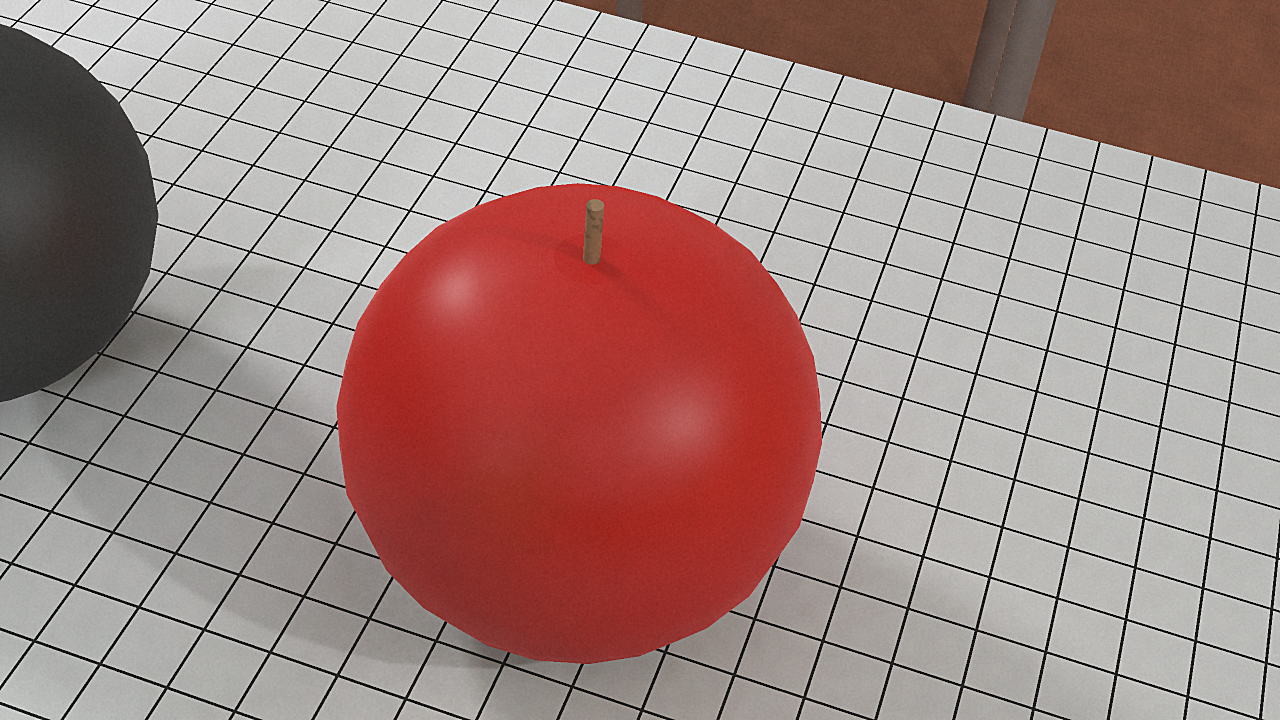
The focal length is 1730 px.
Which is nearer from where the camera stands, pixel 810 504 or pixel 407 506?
pixel 407 506

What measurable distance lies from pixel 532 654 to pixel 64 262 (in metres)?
0.099

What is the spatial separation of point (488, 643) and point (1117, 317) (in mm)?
157

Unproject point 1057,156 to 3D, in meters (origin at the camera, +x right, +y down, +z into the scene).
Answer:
(0.093, -0.045, 0.385)

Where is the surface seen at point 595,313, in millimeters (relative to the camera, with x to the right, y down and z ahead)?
(-6, -7, 242)

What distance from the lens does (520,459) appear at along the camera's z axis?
9.34 inches

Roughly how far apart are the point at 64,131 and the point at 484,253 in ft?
0.260

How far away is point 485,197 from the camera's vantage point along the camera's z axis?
0.362 meters

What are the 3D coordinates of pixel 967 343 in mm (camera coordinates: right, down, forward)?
(65, -3, 342)

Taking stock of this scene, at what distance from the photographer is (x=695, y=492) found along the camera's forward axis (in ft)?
0.793

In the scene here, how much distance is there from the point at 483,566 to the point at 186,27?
0.663 feet

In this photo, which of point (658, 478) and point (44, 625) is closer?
point (658, 478)

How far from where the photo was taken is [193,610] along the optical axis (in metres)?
0.286

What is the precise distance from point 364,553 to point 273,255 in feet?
0.255

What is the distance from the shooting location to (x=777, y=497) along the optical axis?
253 millimetres

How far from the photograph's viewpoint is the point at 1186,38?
1950 mm

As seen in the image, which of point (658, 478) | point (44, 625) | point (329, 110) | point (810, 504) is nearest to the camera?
point (658, 478)

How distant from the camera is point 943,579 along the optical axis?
30.1cm

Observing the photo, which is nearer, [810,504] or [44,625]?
[44,625]

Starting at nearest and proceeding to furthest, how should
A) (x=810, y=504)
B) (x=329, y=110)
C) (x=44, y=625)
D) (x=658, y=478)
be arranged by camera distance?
1. (x=658, y=478)
2. (x=44, y=625)
3. (x=810, y=504)
4. (x=329, y=110)

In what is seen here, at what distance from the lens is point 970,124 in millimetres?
391

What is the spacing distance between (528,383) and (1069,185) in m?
0.183

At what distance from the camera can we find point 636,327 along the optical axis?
24.2 cm
